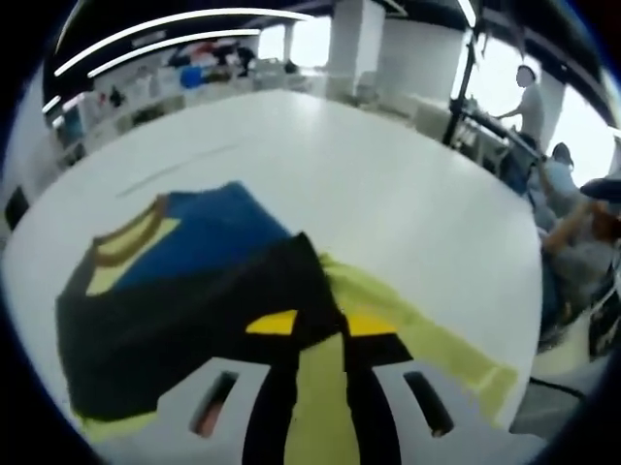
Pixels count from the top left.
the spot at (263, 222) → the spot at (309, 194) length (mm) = 75
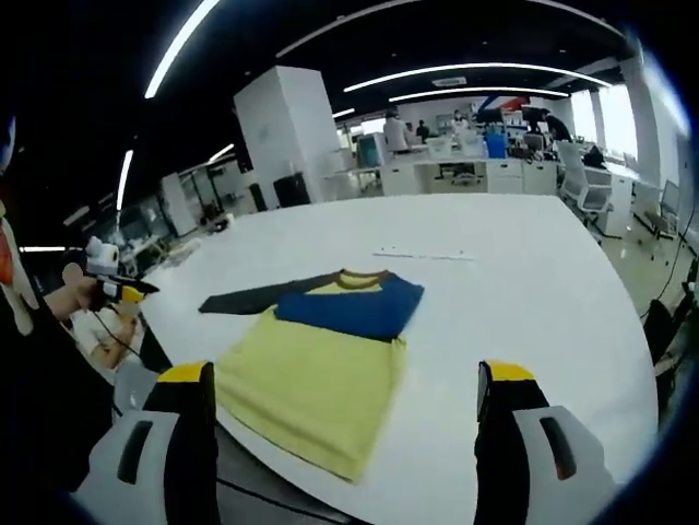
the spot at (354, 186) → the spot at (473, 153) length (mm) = 2170
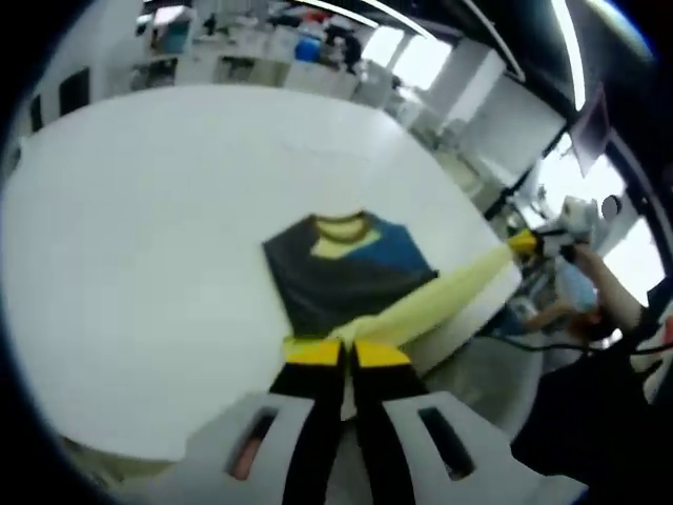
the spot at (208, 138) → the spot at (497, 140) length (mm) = 5008
